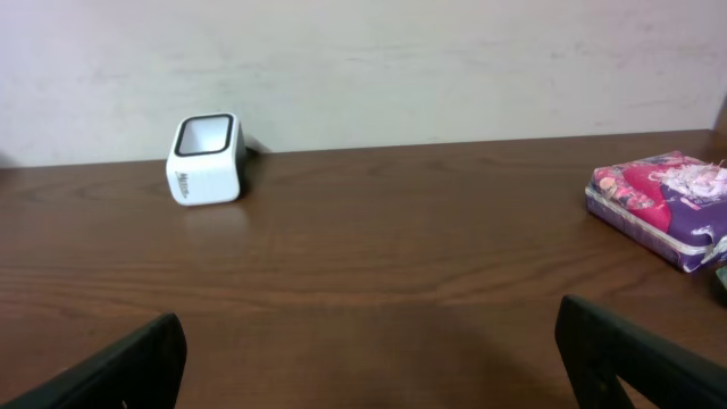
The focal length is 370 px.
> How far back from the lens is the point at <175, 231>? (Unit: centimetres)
Approximately 44.0 cm.
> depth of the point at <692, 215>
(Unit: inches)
I'd estimate 12.6 in.
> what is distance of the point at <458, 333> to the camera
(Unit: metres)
It's 0.292 m away.
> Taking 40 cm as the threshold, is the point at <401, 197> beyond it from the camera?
Yes
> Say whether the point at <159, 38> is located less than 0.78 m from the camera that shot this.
Yes
